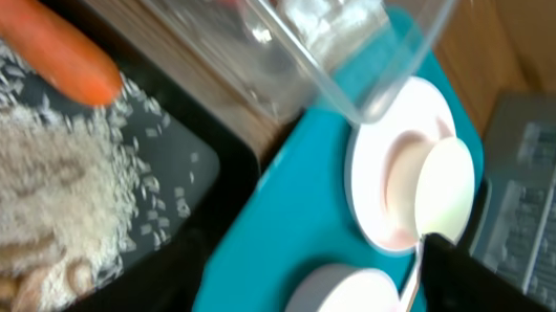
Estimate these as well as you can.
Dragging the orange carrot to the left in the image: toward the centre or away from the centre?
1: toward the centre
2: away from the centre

2

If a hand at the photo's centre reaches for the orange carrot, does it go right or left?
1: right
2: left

2

